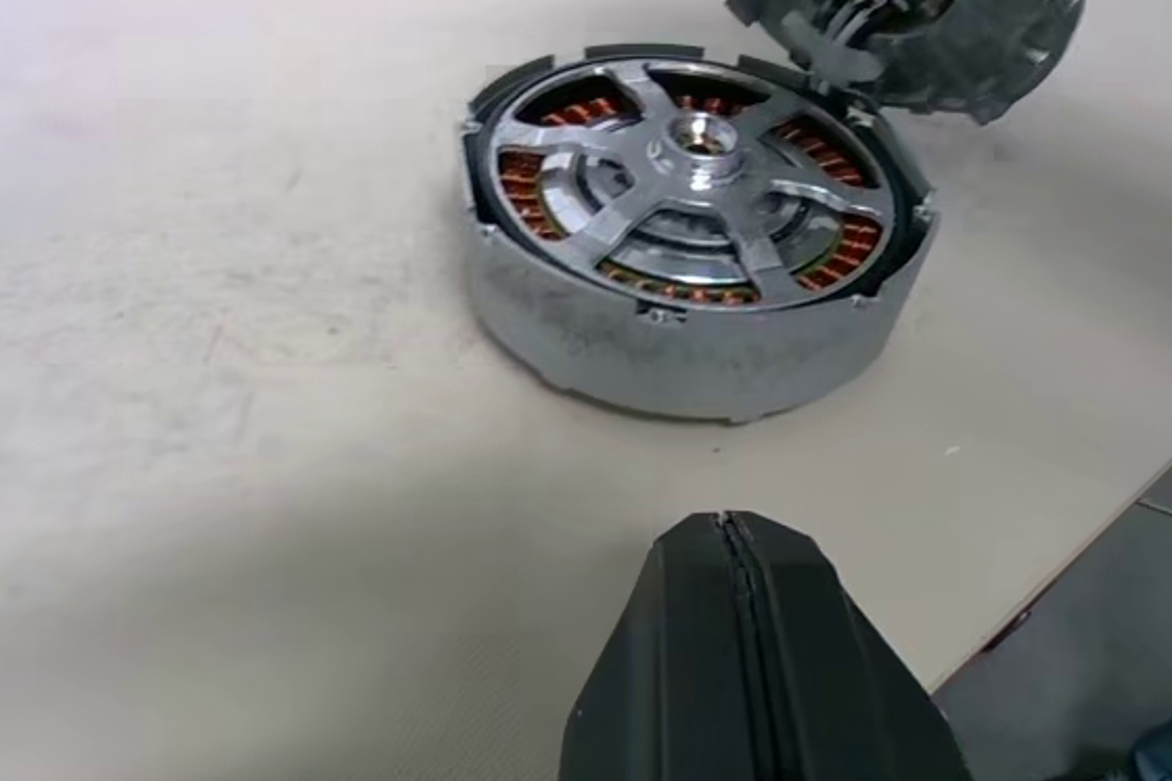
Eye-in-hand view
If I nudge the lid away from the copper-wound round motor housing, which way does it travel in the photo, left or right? right
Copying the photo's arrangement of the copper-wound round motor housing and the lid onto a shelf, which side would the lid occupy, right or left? right
